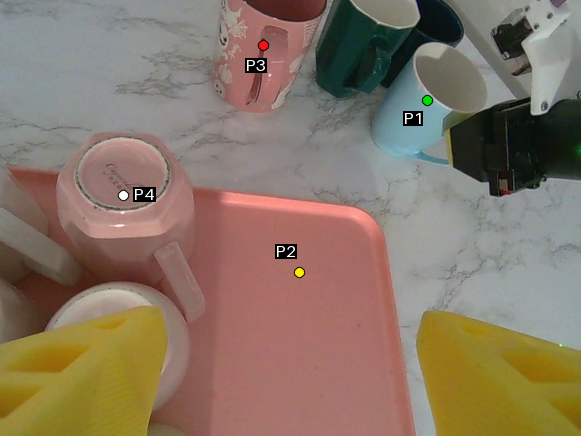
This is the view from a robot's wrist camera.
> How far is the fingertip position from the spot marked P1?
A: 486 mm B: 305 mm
B
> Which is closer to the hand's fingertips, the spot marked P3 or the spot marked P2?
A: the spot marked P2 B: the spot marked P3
A
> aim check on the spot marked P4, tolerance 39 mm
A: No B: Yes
A
